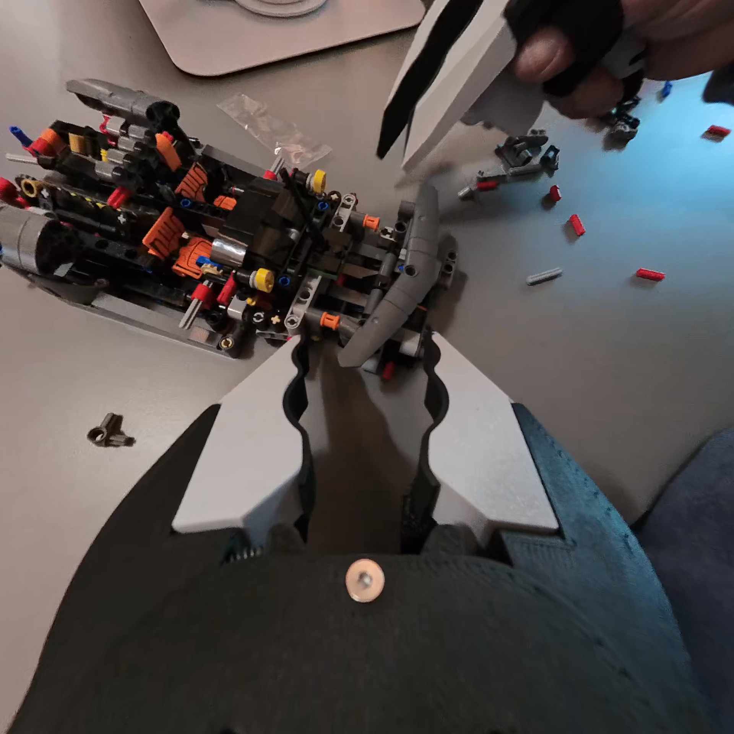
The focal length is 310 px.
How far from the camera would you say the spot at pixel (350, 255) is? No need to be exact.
roughly 17 cm

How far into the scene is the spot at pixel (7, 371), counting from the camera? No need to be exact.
roughly 16 cm

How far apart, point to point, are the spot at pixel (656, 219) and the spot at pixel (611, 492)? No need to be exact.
roughly 19 cm

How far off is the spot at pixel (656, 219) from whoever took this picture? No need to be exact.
roughly 22 cm

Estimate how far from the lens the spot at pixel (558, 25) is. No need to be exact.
roughly 13 cm

